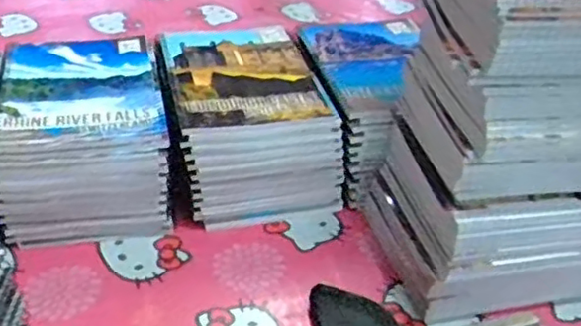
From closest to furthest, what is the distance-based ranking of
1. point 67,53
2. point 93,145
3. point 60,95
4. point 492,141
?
point 492,141 → point 93,145 → point 60,95 → point 67,53

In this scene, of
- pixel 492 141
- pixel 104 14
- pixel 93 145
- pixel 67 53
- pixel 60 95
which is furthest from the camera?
pixel 104 14

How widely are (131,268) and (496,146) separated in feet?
1.120

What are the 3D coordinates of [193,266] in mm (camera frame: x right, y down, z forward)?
(-92, 97, 620)

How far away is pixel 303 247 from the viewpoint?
649 millimetres

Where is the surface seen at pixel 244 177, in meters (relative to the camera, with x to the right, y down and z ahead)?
(-0.044, 0.014, 0.629)

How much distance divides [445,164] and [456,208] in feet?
0.119

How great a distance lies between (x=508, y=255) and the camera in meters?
0.557

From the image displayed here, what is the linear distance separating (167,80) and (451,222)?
1.007 ft

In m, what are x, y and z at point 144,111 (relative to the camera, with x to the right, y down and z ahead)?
(-0.138, -0.048, 0.605)

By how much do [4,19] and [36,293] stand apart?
0.570 m

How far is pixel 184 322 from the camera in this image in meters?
0.564

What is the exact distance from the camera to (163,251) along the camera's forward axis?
0.632 m

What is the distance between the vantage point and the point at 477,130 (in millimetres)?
490

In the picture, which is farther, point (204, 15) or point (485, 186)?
point (204, 15)

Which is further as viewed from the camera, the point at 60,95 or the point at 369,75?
the point at 369,75

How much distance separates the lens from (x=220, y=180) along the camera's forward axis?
0.626 meters

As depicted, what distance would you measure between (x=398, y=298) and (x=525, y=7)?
0.290 meters

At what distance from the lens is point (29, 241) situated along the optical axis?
2.004ft

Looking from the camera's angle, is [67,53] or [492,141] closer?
[492,141]

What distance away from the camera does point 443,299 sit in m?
0.572

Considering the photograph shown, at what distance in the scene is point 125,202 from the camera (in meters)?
0.597

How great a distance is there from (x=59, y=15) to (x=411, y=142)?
67.5cm
